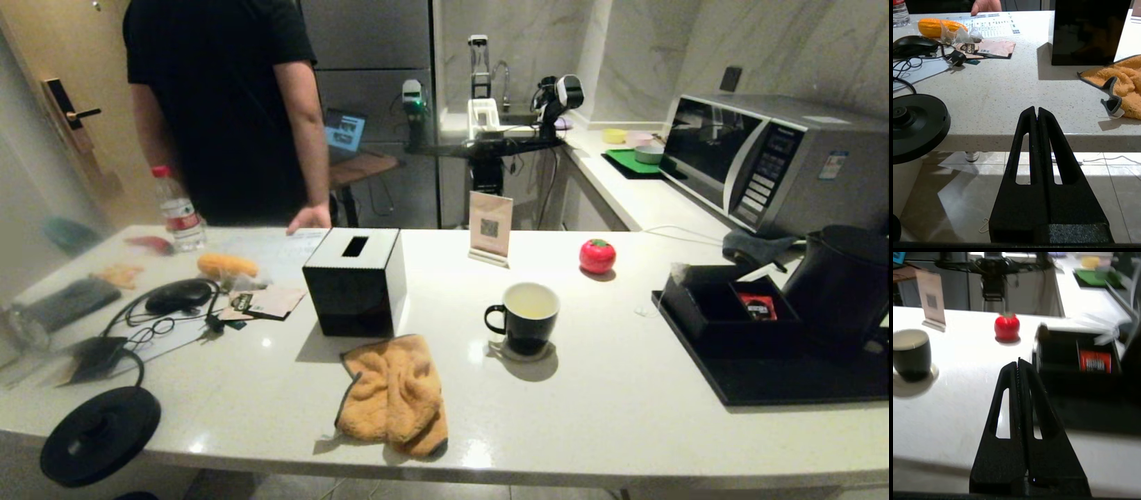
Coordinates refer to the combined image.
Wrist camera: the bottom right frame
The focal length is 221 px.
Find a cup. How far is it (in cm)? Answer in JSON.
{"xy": [911, 351], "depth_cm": 43.3}
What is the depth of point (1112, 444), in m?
0.368
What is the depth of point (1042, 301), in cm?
177.1
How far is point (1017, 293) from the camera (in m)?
1.748
